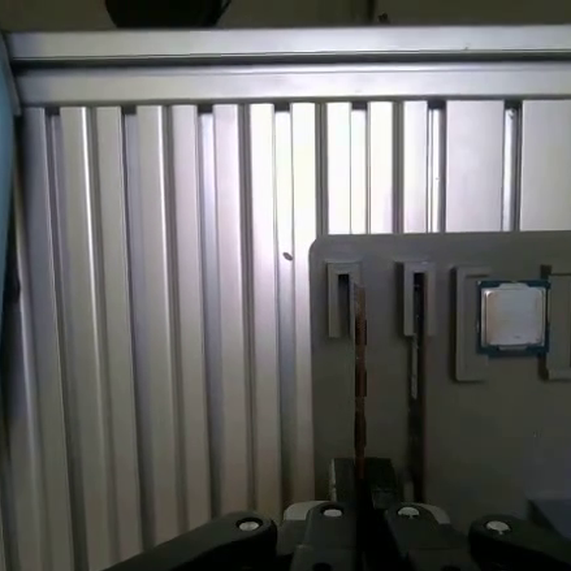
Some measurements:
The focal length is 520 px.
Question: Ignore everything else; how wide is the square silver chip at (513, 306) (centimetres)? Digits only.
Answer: 3.4

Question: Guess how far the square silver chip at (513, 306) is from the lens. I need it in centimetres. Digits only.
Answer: 25.4

